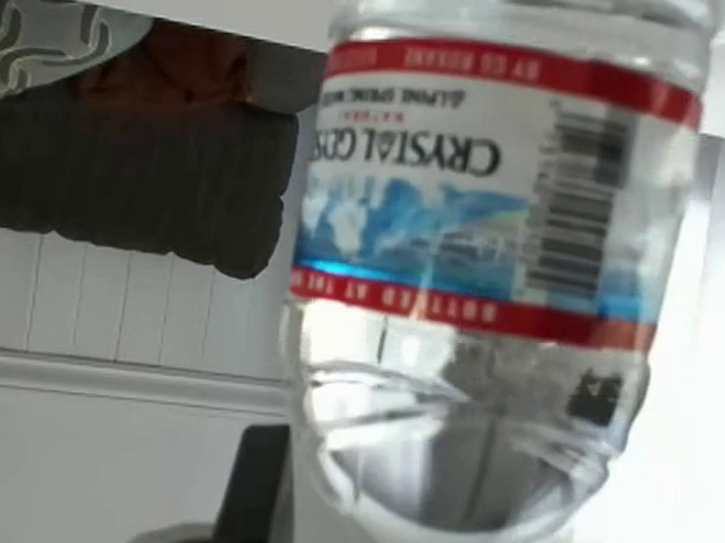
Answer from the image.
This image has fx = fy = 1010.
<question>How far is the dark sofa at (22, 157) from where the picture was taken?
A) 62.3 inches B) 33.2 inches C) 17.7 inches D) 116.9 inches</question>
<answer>A</answer>
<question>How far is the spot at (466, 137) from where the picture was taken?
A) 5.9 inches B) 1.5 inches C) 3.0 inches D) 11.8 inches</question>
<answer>A</answer>
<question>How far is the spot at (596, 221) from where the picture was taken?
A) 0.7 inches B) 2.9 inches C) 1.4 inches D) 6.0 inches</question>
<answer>D</answer>
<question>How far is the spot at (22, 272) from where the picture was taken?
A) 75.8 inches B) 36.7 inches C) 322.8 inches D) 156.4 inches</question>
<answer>A</answer>
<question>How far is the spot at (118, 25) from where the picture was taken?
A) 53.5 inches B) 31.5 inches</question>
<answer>A</answer>
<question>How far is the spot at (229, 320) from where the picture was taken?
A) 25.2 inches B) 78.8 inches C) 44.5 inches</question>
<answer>B</answer>
